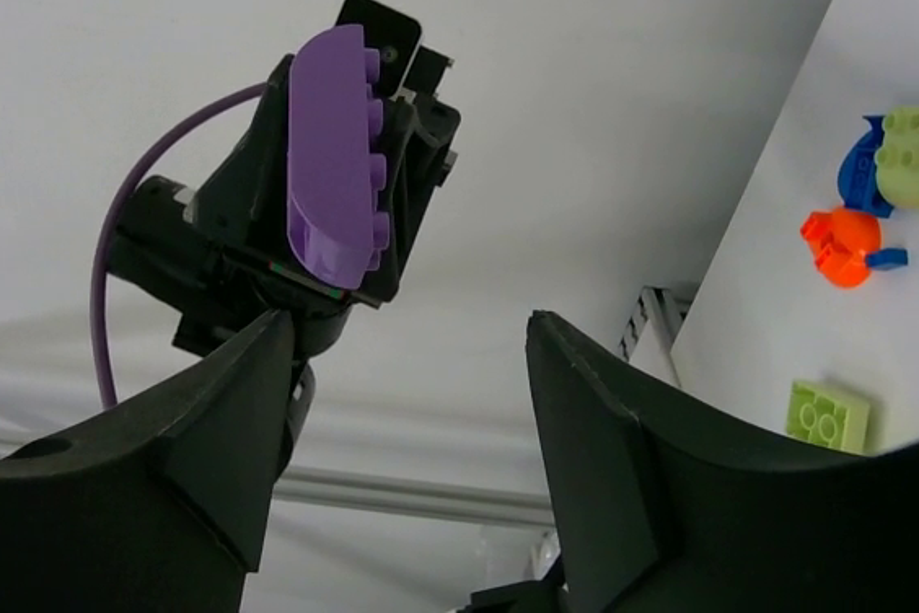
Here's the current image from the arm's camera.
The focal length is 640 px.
> Suppose the picture is rotated 270 degrees clockwise. Is the small orange lego at column 841, row 237 then in the bottom or top half?
(1) top (2) bottom
1
> If this image were displayed mirrored, would the small orange lego at column 841, row 237 show up on the left or right half?
(1) right (2) left
2
> Seen from the wrist camera, if the lime green lego at column 903, row 157 were carried over to a box held by the gripper, which way would the lime green lego at column 903, row 157 move, right or left?
(1) left (2) right
1
> Ranking the objects by how close they appear to the image's bottom edge, closest first, does the small lime green plastic brick at column 826, row 416 rank above the small orange lego at column 841, row 237?
(1) yes (2) no
1
